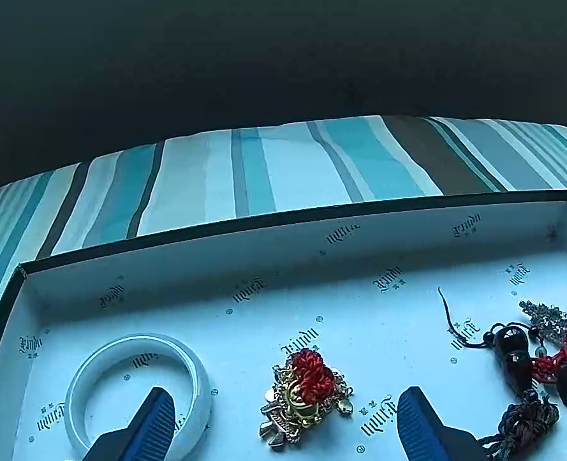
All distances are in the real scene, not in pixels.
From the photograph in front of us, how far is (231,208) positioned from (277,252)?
73mm

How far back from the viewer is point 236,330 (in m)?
0.179

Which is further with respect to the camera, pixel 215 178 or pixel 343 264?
pixel 215 178

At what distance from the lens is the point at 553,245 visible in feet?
0.675

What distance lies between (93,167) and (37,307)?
21.2 cm

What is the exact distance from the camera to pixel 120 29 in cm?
48.1

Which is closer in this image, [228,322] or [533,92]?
[228,322]

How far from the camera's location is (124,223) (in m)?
0.265

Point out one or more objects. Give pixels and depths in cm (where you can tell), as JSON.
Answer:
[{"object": "shallow white box", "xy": [222, 261], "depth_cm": 19.5}, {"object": "striped teal cloth", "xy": [287, 164], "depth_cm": 29.4}, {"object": "red-and-gold charm", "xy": [305, 397], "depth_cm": 13.5}, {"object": "white bangle", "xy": [134, 394]}]

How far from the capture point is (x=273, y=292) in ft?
0.640

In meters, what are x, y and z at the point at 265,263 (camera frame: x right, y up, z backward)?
(-0.009, -0.017, -0.198)

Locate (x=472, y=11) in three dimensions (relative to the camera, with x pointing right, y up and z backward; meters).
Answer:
(0.304, 0.378, -0.522)

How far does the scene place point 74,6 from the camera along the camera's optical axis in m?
0.441

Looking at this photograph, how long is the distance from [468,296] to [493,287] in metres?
0.018

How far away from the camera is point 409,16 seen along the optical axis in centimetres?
52.8

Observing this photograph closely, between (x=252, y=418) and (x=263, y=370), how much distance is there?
0.023 m

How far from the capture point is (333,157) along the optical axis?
0.304m

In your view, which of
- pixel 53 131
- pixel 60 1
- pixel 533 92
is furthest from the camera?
pixel 533 92
